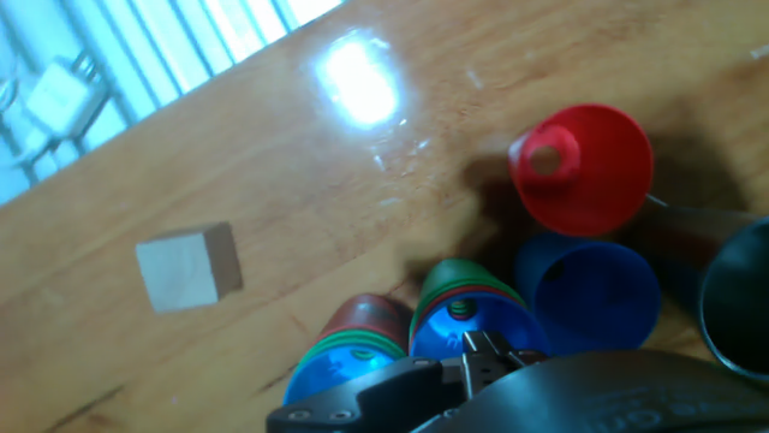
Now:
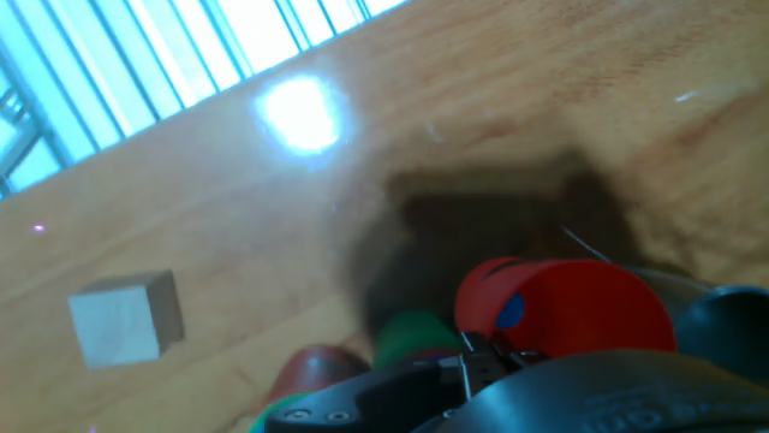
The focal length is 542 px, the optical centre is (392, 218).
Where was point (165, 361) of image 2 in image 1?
[224, 306]
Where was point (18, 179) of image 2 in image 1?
[92, 138]
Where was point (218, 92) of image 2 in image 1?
[265, 46]
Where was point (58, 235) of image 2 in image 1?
[126, 190]
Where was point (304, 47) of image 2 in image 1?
out of view
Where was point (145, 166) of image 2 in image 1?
[201, 123]
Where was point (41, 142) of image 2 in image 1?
[110, 102]
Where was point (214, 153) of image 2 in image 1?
[263, 108]
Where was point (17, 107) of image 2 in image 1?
[89, 69]
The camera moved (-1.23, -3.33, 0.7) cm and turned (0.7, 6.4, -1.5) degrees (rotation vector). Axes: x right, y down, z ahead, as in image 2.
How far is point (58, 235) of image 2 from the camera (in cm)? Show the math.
Same point in image 1: (126, 190)
Lens distortion: small
Without the rotation = (126, 190) rotated by (-0.7, -6.4, 1.5) degrees = (47, 187)
Disparity in y = 187 - 235 = -48 px
Pixels from centre = 187 - 218 = -31 px
Depth = (focal length * move down - pixels from centre * move ahead) / disparity = (542 * (-3.33) - (-31) * 0.7) / (-48) = (-1804.86 - (-21.7)) / (-48) = -1783.16 / (-48) = 37.1 cm
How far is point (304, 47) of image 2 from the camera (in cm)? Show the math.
Same point in image 1: out of view, so can't triangulate
Depth by eye ≈ 37.6 cm
